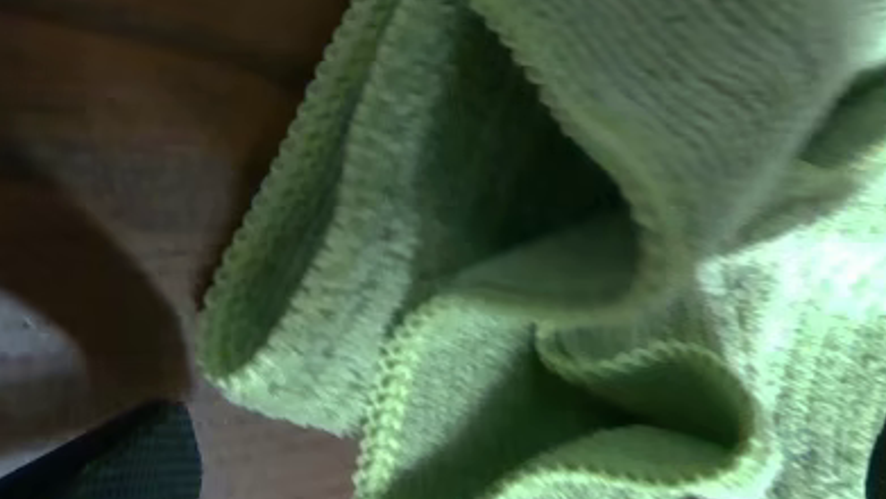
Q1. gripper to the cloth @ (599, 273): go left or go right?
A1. Right, as far as I can tell.

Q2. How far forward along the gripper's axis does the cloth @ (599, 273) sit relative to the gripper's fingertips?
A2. Roughly 0.7 centimeters.

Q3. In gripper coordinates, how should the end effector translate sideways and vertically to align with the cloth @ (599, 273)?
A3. Shift 1.0 centimeters to the right and 2.1 centimeters up.

